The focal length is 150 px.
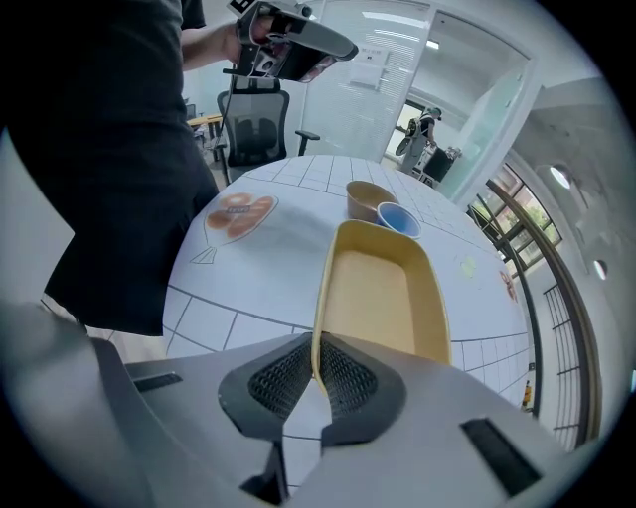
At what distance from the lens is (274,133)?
0.918 meters

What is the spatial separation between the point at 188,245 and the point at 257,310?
155 mm

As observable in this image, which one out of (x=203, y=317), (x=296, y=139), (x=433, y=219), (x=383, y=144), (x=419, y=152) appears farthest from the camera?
(x=419, y=152)

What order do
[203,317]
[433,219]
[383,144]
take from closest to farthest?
[203,317]
[433,219]
[383,144]

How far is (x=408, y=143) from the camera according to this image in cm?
229.4

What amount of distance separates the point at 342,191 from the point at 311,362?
0.348m

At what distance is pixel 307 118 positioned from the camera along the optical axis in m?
1.524

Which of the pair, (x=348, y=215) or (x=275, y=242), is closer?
(x=275, y=242)

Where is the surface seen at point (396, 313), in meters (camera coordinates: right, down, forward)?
(0.089, 0.066, 0.154)

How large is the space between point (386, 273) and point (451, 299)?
173 mm

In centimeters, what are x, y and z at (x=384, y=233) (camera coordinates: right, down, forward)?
(7.9, -2.7, 17.1)

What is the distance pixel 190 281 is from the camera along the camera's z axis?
0.518 ft

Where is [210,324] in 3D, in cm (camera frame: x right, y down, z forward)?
(-12.1, 7.7, 13.6)

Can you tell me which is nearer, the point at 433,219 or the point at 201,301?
the point at 201,301

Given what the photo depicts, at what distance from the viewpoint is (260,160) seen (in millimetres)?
1030

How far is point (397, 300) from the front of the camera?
0.532 feet

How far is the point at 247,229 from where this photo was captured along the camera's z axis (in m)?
0.226

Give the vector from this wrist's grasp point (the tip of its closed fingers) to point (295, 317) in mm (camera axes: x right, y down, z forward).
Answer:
(-20, 17, 57)

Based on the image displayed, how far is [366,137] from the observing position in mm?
1355

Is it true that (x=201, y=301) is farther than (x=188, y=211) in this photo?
No

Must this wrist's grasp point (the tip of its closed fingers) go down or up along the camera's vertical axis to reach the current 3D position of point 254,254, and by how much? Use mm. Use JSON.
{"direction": "up", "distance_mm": 55}

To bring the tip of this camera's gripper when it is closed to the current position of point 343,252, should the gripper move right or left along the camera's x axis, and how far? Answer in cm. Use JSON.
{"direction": "right", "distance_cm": 3.8}

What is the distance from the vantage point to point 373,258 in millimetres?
190

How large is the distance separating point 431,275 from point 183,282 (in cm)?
30.8

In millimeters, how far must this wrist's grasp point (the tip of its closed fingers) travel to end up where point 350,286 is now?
74

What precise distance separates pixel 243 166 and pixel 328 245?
114.9cm

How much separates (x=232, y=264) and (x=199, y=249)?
0.063 metres
